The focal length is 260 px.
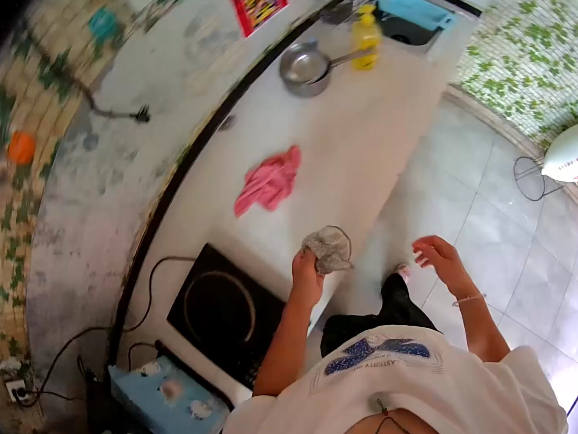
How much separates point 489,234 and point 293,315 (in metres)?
1.51

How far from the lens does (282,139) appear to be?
726 mm

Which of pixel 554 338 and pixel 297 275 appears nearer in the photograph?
pixel 297 275

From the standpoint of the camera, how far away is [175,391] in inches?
21.82

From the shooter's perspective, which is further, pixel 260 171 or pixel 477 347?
pixel 260 171

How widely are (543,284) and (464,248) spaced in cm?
85.0

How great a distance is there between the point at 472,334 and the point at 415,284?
1.03 metres

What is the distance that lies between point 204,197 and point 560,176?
184.2 cm

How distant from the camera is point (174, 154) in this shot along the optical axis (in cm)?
71.0

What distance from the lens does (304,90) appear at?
0.72 meters

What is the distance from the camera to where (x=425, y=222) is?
135.6 centimetres

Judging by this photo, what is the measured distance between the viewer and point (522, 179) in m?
1.23

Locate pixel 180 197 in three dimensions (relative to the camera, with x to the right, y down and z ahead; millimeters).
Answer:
(-359, -70, 784)

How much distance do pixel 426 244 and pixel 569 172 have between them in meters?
1.46

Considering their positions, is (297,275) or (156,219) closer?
(297,275)

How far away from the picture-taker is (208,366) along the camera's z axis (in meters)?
0.75

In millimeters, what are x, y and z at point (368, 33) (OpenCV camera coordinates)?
(208, -574, 604)

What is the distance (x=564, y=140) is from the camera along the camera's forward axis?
2.635ft

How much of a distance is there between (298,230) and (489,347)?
547mm

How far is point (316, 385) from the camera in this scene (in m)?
0.26

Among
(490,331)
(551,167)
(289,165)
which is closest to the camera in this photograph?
(490,331)

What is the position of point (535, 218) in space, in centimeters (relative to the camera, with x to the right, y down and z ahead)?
(176.1, -4.4, 119.3)

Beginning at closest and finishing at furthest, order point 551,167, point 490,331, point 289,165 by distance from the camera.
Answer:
point 490,331
point 289,165
point 551,167
